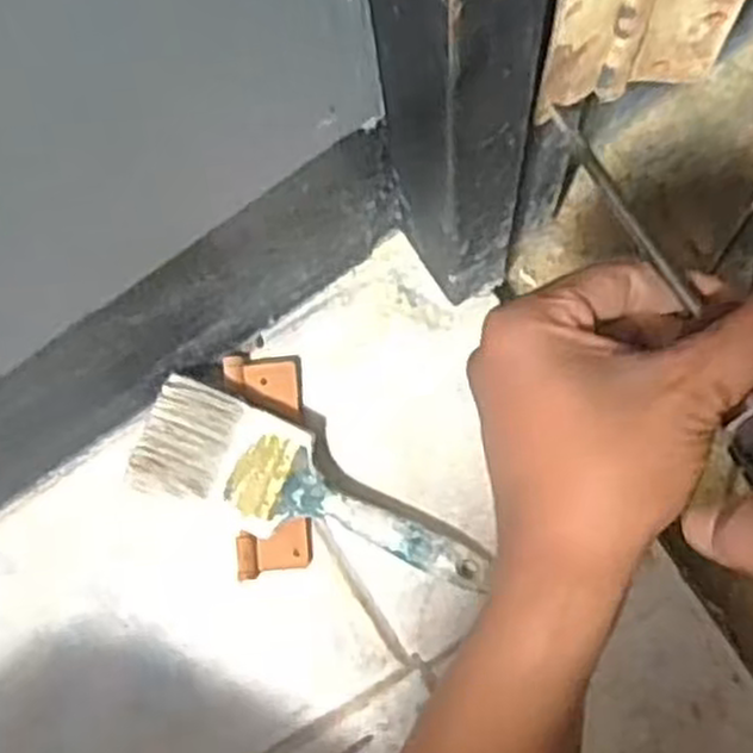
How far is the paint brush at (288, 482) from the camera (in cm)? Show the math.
Opposite edges: (141, 425), (489, 562)
Real size across the view ~ 20.2 cm
Apparent size = sqrt((489 - 141)**2 + (562 - 425)**2) = 374 px
Focal length ~ 920 px
Distance = focal length * real size / apparent size = 920 * 20.2 / 374 = 49.7 cm
